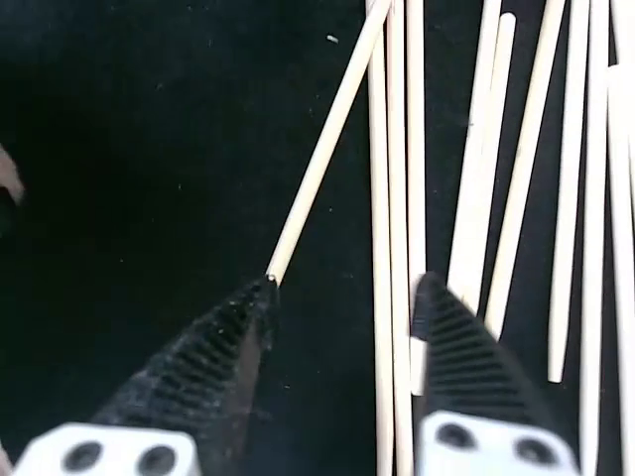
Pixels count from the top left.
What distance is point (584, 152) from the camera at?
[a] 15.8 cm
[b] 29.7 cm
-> [a]
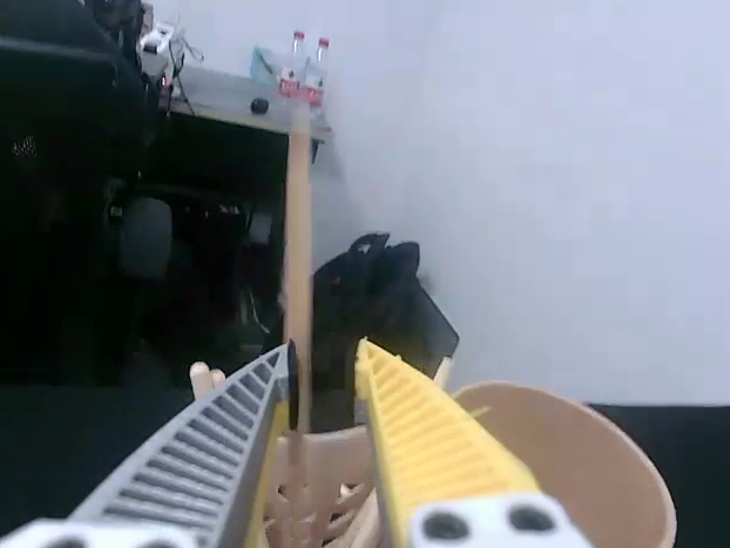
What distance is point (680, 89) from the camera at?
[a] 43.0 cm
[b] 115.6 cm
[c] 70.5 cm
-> [c]
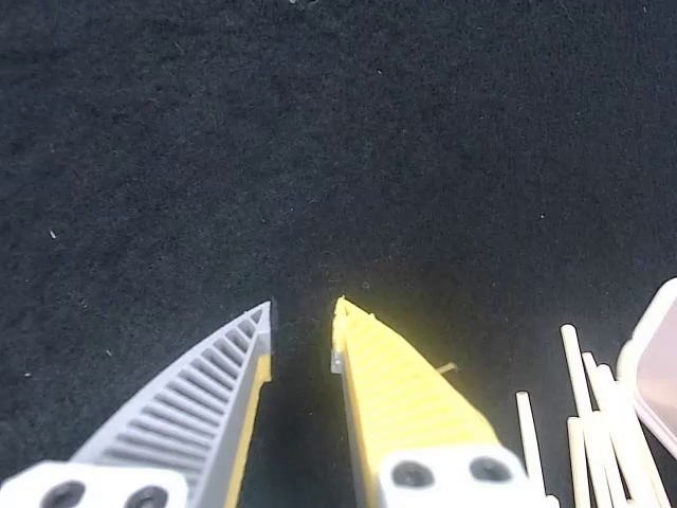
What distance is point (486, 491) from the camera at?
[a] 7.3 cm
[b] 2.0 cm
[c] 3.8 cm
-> [a]
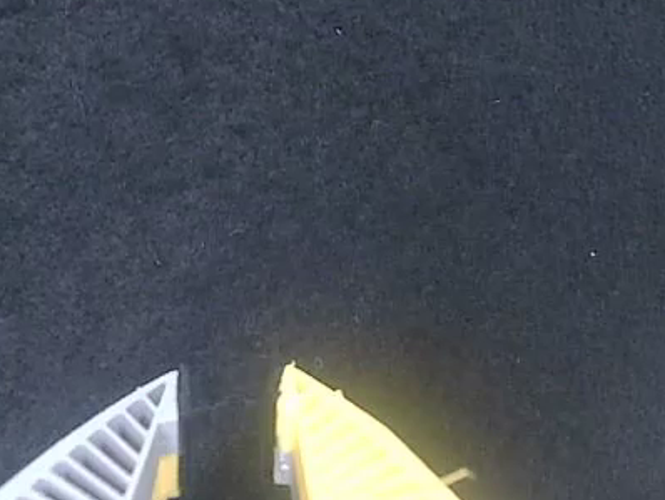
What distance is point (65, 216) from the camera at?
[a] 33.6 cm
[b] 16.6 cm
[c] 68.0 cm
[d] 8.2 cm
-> [b]
